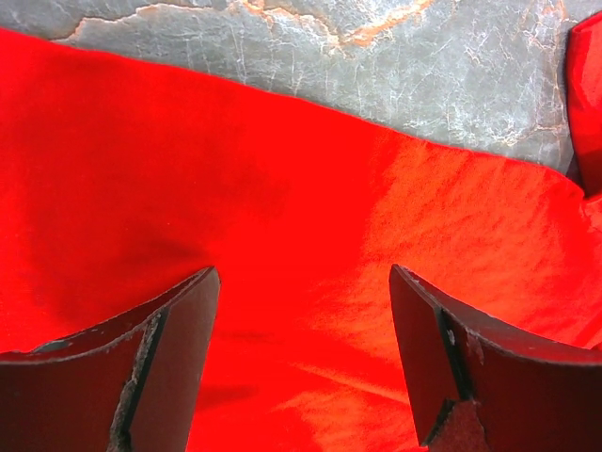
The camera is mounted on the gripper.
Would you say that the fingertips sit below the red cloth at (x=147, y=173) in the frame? yes
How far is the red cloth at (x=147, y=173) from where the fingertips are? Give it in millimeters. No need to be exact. 69 mm
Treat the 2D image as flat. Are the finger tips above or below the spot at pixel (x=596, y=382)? above
